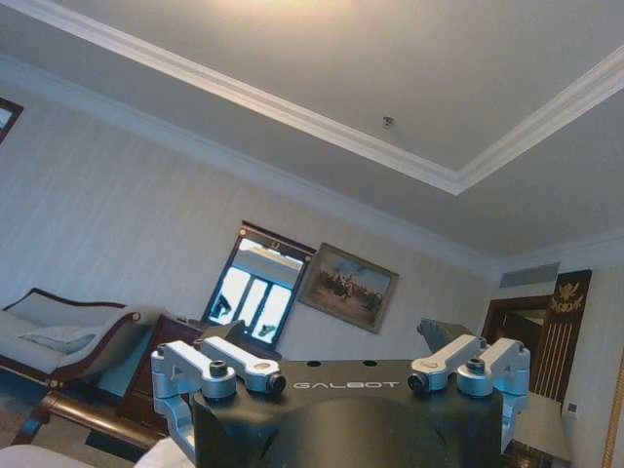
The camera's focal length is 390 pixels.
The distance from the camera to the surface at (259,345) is 350 cm.
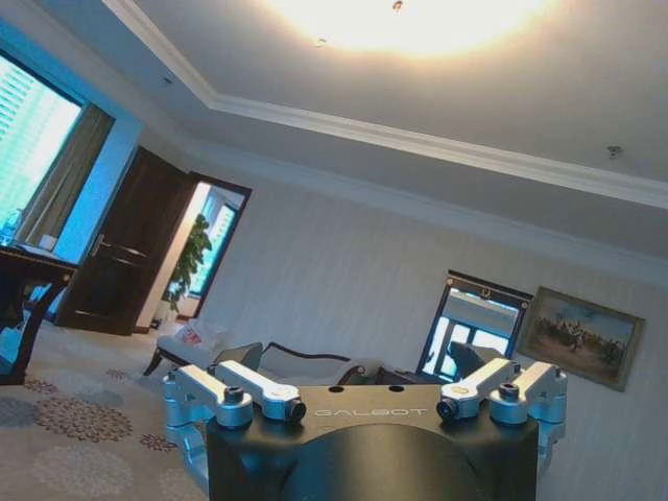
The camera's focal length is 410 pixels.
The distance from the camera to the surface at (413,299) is 388 cm.
